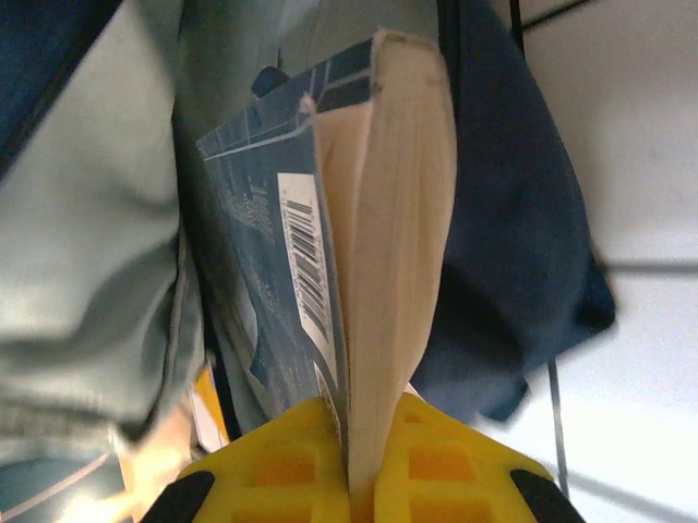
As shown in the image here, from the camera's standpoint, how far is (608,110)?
15.6 centimetres

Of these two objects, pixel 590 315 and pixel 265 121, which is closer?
pixel 265 121

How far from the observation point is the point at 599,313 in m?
0.17

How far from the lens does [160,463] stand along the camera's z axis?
0.74 meters

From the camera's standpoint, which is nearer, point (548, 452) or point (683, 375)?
point (683, 375)

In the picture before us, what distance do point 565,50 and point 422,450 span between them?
163mm

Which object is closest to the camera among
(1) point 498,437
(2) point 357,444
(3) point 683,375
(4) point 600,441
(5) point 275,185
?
(2) point 357,444

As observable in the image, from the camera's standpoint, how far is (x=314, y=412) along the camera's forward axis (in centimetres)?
8.1

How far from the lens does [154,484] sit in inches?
28.93

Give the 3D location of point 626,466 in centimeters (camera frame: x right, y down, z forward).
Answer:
(11.5, 8.3, 17.7)

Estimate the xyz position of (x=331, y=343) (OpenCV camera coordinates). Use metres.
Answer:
(-0.003, 0.012, 0.068)

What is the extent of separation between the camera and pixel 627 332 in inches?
6.57

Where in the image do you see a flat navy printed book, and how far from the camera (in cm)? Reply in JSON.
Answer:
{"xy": [398, 207], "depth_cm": 5.6}

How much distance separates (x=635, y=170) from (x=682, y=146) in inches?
0.60

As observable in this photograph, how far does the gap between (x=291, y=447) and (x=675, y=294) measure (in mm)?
151

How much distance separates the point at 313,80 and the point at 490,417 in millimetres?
209

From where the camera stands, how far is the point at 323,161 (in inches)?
2.28

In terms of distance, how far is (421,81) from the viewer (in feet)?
0.18
